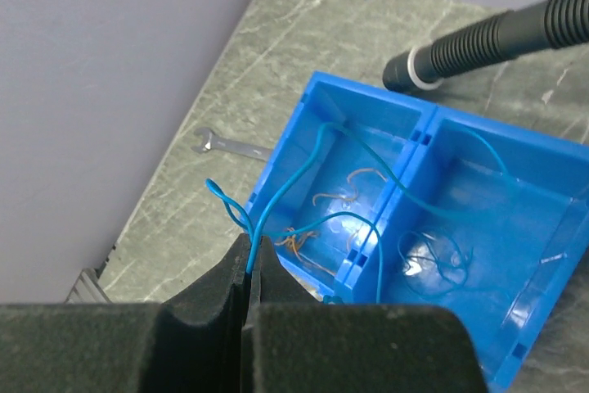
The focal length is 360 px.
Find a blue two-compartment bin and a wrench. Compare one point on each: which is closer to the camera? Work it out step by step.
Blue two-compartment bin: pixel (481, 261), depth ≈ 39.5 cm
Wrench: pixel (213, 142), depth ≈ 63.3 cm
Comparison: 39.5 < 63.3
Closer to the camera: blue two-compartment bin
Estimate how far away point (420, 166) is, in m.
0.350
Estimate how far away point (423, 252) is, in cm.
42.7
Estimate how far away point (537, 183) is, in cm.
37.8
